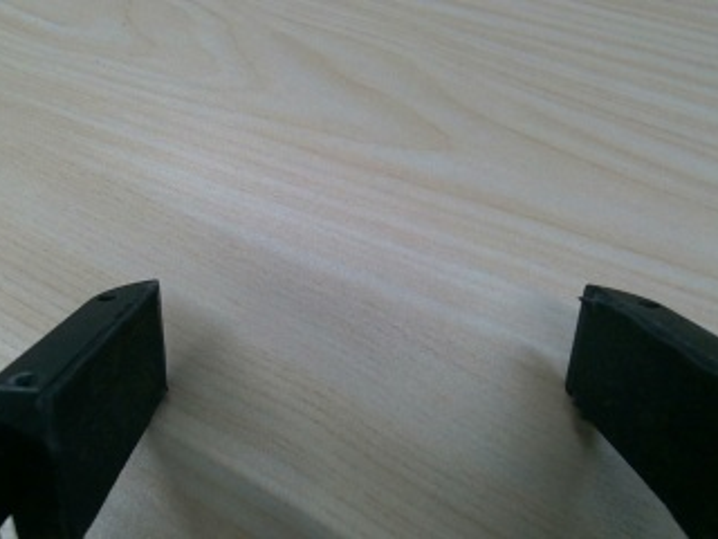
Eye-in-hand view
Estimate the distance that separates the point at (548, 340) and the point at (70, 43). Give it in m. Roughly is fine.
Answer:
Roughly 0.16 metres.
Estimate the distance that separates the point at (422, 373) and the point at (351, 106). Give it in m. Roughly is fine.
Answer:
Roughly 0.08 metres.
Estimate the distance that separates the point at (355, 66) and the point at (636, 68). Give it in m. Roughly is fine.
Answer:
Roughly 0.09 metres.
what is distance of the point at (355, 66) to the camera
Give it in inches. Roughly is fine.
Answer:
I'd estimate 6 inches.
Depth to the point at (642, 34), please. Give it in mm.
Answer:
163 millimetres.
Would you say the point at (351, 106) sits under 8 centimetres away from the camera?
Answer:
no
